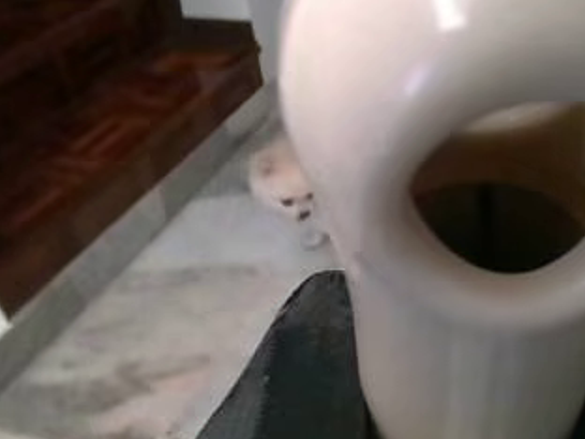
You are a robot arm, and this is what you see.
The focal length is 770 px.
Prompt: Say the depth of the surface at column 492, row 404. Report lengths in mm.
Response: about 59 mm

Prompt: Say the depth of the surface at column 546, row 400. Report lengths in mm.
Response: about 60 mm

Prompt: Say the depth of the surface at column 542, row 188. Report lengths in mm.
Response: about 61 mm

